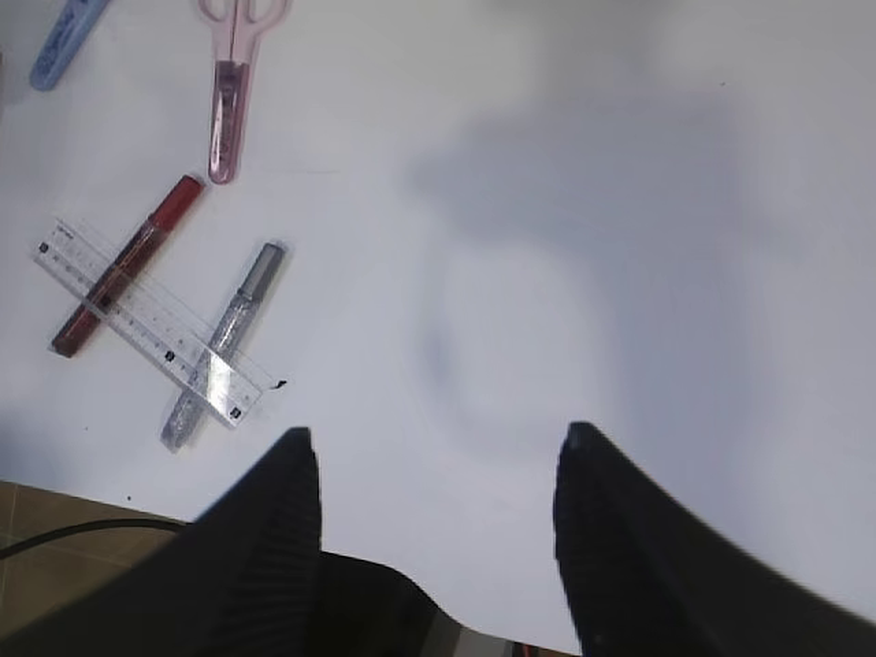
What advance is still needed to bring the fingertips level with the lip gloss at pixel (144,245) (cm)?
27.0 cm.
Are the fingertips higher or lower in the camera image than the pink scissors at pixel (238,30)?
Lower.
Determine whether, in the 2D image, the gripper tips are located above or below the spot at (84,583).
Above.
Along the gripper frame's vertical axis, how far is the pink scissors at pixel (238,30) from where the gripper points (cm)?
5.5 cm up.
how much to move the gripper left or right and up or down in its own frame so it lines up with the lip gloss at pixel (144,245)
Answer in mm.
161 mm left, 57 mm down.
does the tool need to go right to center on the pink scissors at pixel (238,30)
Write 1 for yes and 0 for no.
0
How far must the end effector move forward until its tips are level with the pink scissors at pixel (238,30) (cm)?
31.6 cm.
